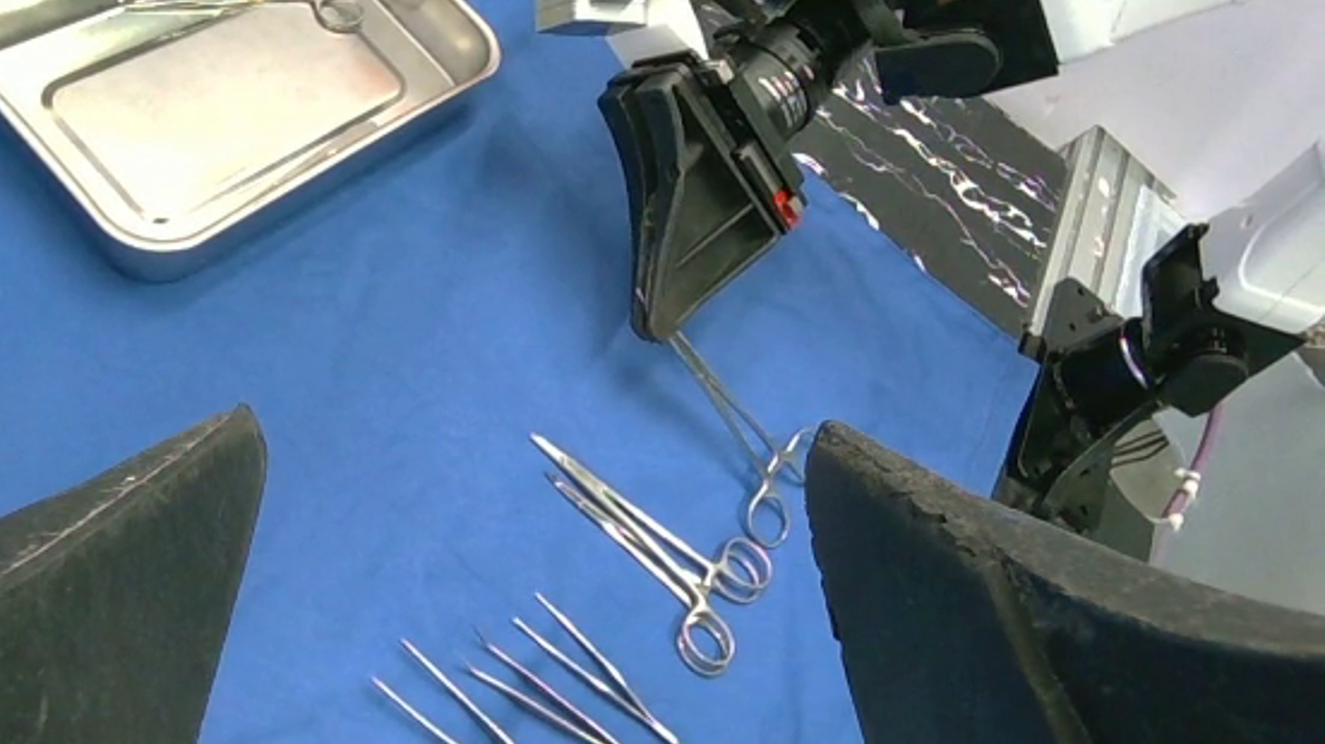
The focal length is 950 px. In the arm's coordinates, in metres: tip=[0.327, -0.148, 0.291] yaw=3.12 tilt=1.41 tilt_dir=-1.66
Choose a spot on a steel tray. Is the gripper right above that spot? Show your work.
Steel tray: pixel (224, 111)
Where the gripper would land: (253, 688)
Error right in the image ≈ -0.058 m
Error up in the image ≈ 0.274 m
Image right, in the arm's axes = (cos(yaw), sin(yaw)) = (cos(3.12), sin(3.12)) = (-1.000, 0.022)
Image up, in the arm's axes = (-sin(yaw), cos(yaw)) = (-0.022, -1.000)
Move = error right × image right + error up × image up = -0.058 × (-1.000, 0.022) + 0.274 × (-0.022, -1.000) = (0.052, -0.275) m
Goal = tip + move = (0.327, -0.148) + (0.052, -0.275) = (0.379, -0.423) m
Distance to move = √(0.052² + (-0.275)²) = 0.280 m
Lined up (within 0.02 m)? 0.280 ≥ 0.02, so no
